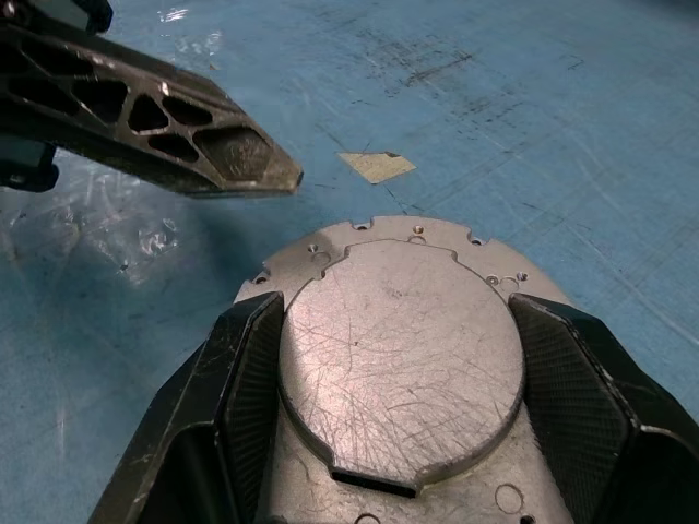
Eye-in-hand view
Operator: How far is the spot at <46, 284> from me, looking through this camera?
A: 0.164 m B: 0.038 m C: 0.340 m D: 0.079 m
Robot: A
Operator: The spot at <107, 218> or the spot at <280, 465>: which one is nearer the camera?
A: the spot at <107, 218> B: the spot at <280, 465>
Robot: B
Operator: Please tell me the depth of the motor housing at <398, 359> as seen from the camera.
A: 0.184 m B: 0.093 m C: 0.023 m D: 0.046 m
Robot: B
